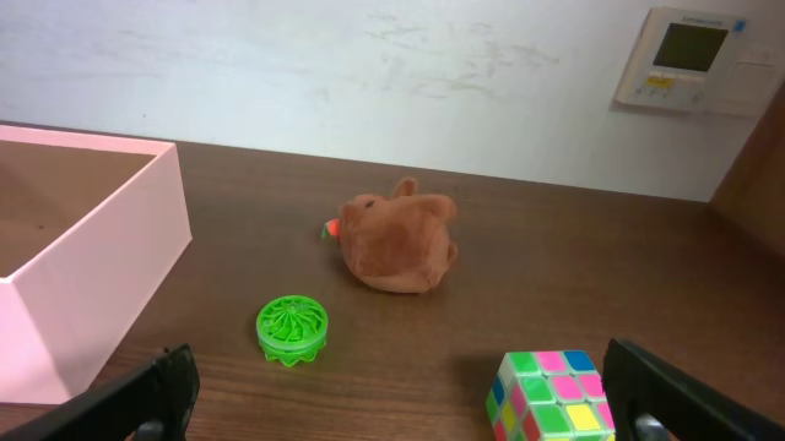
Operator: If the arm slides the colour cube @ (546, 404) to the left in the image, does that move it away from or toward the brown plush?
Robot: toward
Operator: To set a block down between the colour cube @ (546, 404) and the brown plush in the image, which side of the colour cube @ (546, 404) should it go on, right or left?
Robot: left
Operator: Suppose the image is mirrored top-to-bottom; is the green ridged wheel then positioned lower in it than the brown plush?
Robot: no
Operator: After exchanging the positions of the colour cube @ (546, 404) and the brown plush, would the camera see the brown plush as the nearer of the two?
Robot: yes
Operator: If detections are sorted by top-left-origin y in descending order, which comes first, the green ridged wheel or the brown plush?
Robot: the green ridged wheel
